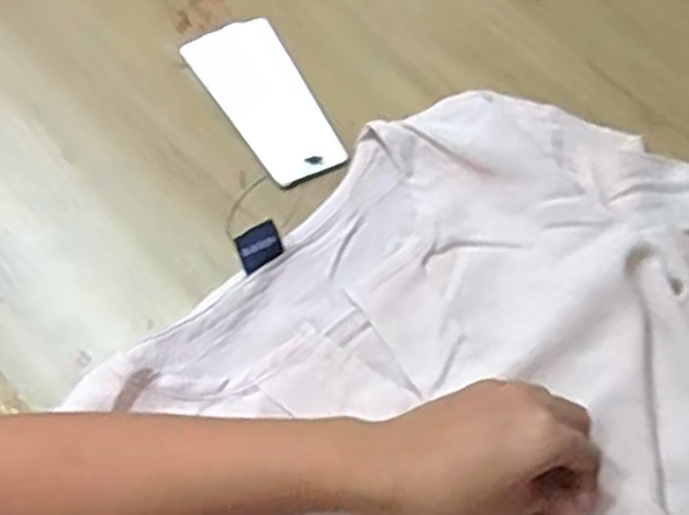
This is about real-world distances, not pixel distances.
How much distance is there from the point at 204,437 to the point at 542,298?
0.670 feet

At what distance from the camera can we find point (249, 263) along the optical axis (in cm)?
45.1

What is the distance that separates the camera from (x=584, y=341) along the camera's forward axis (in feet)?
1.44

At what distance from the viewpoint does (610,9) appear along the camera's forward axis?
0.56 metres

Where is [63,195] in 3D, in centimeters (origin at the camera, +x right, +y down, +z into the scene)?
(-16.1, -3.5, 47.0)

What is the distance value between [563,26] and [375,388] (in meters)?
0.28

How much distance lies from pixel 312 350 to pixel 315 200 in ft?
0.29

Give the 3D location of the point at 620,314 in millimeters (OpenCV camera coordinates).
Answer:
(140, 29, 440)

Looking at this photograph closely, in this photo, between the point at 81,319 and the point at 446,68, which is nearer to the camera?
the point at 81,319

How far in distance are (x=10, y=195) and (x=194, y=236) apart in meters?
0.11

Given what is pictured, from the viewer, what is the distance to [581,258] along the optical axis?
456mm

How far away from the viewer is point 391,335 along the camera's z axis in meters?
0.44

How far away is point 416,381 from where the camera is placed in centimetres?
43.4

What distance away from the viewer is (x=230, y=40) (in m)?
0.52

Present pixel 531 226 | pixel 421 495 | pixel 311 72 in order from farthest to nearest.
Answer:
pixel 311 72
pixel 531 226
pixel 421 495

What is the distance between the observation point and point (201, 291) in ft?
1.47

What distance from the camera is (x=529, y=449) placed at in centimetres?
36.0

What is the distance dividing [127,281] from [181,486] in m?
0.15

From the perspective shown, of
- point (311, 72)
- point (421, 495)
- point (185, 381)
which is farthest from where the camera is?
point (311, 72)

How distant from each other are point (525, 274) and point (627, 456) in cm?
10.4

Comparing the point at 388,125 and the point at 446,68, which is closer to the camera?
the point at 388,125

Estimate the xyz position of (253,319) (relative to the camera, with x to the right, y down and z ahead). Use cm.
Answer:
(-4.8, 3.3, 44.4)
